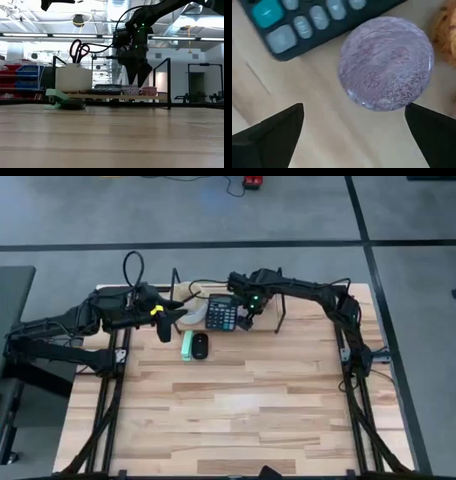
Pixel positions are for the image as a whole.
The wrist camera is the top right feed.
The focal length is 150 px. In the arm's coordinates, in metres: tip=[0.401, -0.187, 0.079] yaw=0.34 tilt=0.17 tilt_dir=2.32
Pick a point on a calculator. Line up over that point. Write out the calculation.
Calculator: pixel (310, 21)
Where the gripper would land: (354, 86)
Error right in the image ≈ -0.034 m
Error up in the image ≈ 0.062 m
Image right, in the arm's axes = (cos(yaw), sin(yaw)) = (cos(0.34), sin(0.34)) = (0.943, 0.333)
Image up, in the arm's axes = (-sin(yaw), cos(yaw)) = (-0.333, 0.943)
Move = error right × image right + error up × image up = -0.034 × (0.943, 0.333) + 0.062 × (-0.333, 0.943) = (-0.053, 0.047) m
Goal = tip + move = (0.401, -0.187) + (-0.053, 0.047) = (0.348, -0.140) m
Length of the move = √((-0.053)² + 0.047²) = 0.071 m
Lined up to begin with (within 0.02 m)? 0.071 ≥ 0.02, so no
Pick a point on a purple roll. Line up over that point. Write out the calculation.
Purple roll: pixel (386, 63)
Where the gripper would land: (354, 86)
Error right in the image ≈ 0.014 m
Error up in the image ≈ 0.034 m
Image right, in the arm's axes = (cos(yaw), sin(yaw)) = (cos(0.34), sin(0.34)) = (0.943, 0.333)
Image up, in the arm's axes = (-sin(yaw), cos(yaw)) = (-0.333, 0.943)
Move = error right × image right + error up × image up = 0.014 × (0.943, 0.333) + 0.034 × (-0.333, 0.943) = (0.002, 0.037) m
Goal = tip + move = (0.401, -0.187) + (0.002, 0.037) = (0.403, -0.150) m
Length of the move = √(0.002² + 0.037²) = 0.037 m
Lined up to begin with (within 0.02 m)? 0.037 ≥ 0.02, so no
